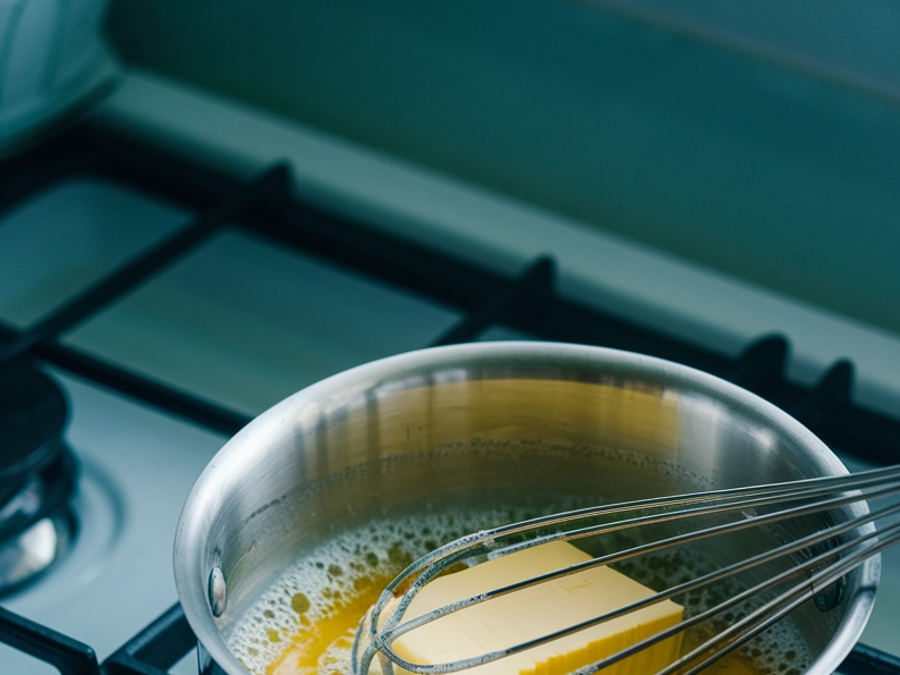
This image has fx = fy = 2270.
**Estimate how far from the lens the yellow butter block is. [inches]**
21.1

